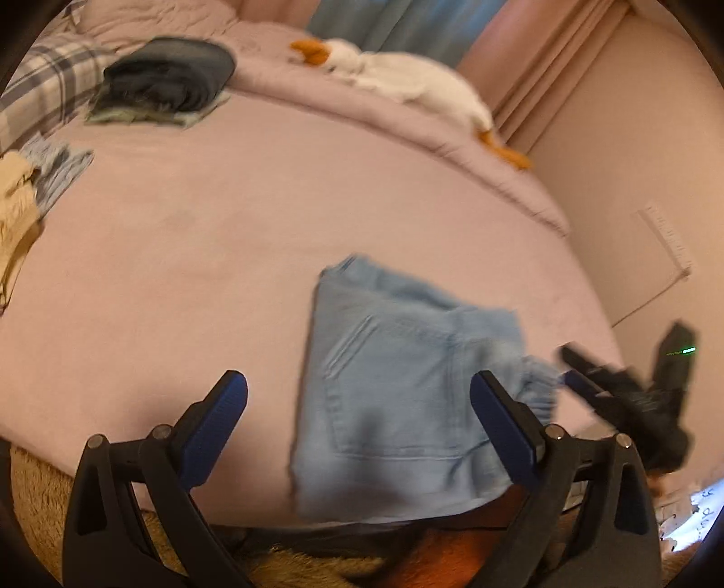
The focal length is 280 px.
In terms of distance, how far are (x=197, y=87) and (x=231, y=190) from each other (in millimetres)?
211

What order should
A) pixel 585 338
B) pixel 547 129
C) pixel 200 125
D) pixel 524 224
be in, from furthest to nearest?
pixel 547 129 → pixel 524 224 → pixel 585 338 → pixel 200 125

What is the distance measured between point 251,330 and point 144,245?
124 mm

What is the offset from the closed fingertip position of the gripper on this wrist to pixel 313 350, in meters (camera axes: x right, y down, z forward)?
(-0.035, 0.003, 0.062)

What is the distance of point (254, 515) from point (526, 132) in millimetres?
1922

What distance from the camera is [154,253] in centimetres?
18.1

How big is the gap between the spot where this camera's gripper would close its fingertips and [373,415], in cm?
5.7

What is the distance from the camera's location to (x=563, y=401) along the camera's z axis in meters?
0.311

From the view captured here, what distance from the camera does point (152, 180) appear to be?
8.47 inches

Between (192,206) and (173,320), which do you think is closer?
(173,320)

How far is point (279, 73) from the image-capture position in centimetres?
41.4

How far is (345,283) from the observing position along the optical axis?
234mm

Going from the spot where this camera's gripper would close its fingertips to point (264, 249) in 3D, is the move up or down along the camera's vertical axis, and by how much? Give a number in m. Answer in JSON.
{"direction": "up", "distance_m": 0.077}

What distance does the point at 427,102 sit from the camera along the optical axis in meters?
0.647

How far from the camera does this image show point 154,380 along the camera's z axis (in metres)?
0.135

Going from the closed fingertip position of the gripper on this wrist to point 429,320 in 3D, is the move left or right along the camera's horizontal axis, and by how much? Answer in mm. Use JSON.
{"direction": "right", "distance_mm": 57}

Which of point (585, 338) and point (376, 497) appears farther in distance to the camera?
point (585, 338)

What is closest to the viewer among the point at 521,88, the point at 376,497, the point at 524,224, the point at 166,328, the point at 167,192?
the point at 376,497

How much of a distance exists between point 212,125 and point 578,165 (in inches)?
65.24

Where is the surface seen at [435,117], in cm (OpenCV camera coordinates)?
(21.2, -52.2, 67.1)

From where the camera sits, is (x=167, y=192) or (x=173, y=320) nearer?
(x=173, y=320)

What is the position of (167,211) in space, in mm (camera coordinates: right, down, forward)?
(-186, -81, 206)

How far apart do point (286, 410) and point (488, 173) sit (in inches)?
30.25

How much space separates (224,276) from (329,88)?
50.2cm

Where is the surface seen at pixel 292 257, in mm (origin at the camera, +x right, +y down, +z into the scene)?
(-64, -35, 246)

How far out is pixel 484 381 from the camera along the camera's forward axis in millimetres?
95

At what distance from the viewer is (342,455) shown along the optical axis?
0.478ft
